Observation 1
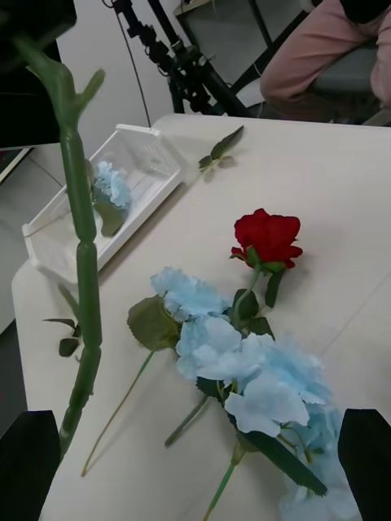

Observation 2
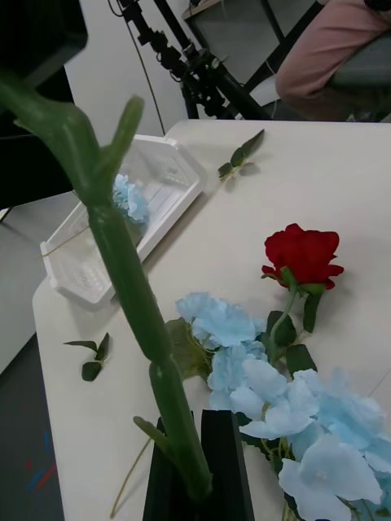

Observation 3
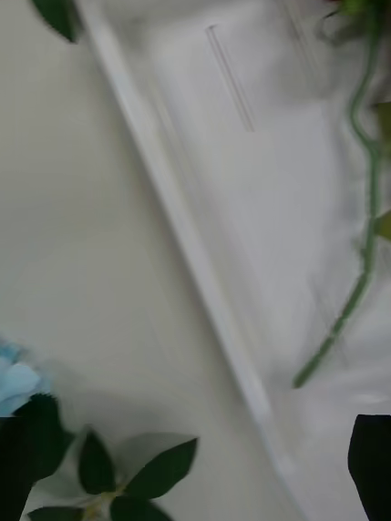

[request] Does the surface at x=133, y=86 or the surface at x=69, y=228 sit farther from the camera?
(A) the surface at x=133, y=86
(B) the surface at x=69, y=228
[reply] B
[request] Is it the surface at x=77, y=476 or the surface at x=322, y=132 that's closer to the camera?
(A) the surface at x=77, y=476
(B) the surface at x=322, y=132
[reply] B
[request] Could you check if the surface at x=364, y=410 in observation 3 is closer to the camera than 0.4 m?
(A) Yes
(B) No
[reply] A
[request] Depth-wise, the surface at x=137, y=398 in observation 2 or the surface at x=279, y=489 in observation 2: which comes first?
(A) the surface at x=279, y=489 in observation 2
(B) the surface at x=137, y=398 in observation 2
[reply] A
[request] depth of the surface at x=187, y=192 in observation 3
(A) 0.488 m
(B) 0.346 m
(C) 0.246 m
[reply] C
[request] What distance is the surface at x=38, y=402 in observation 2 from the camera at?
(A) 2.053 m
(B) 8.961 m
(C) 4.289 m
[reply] A
